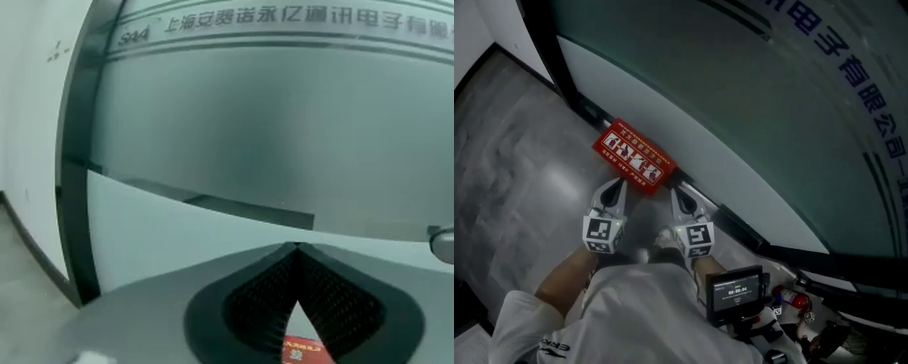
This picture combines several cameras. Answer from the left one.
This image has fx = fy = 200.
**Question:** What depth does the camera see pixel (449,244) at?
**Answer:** 0.095 metres.

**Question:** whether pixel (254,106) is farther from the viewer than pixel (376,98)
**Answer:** Yes.

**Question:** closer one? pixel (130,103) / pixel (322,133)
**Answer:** Pixel (322,133).

